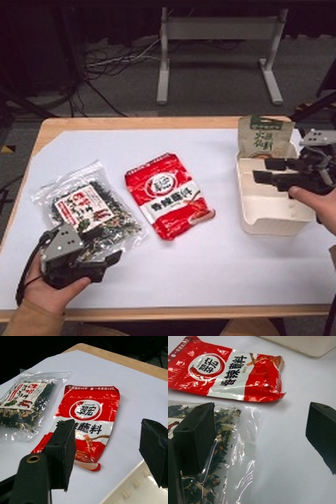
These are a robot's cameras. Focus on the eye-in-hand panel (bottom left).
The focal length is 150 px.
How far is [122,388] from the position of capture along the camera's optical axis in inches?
16.19

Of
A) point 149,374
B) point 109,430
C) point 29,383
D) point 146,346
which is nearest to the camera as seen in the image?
point 109,430

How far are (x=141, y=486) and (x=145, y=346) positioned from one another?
161.2 cm

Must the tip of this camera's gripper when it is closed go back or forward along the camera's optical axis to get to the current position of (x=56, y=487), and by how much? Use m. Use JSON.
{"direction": "back", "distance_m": 0.037}

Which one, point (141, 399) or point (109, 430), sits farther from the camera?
point (141, 399)

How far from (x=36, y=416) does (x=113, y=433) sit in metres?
0.198

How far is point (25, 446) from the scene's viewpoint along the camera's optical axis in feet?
1.181

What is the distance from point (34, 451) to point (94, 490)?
147mm

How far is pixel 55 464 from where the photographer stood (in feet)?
0.235

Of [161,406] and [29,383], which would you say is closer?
[161,406]

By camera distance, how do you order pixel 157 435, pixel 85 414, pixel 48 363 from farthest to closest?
pixel 48 363 > pixel 85 414 > pixel 157 435

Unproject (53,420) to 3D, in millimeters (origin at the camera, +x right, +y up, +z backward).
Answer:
(-76, -1, -392)

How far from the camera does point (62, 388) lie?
472 mm

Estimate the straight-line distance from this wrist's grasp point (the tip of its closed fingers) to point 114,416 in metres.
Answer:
0.232

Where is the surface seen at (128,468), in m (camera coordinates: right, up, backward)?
(0.081, -0.089, -0.272)

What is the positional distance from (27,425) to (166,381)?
375 millimetres

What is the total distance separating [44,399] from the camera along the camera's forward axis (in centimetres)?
43.0

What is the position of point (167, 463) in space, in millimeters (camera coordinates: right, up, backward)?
(39, -21, -68)

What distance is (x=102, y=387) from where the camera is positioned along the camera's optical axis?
1.290ft

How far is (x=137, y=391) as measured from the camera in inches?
15.46

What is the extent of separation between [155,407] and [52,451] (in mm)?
334

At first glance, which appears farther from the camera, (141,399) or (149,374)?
(149,374)

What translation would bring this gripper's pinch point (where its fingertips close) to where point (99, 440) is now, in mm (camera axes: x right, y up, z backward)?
(14, -35, -196)

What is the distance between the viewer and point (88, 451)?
29.4 centimetres

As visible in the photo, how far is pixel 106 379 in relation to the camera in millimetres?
452

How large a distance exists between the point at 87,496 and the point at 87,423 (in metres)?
0.151

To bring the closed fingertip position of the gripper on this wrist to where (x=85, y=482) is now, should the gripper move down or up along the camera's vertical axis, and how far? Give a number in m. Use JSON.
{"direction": "down", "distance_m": 0.106}
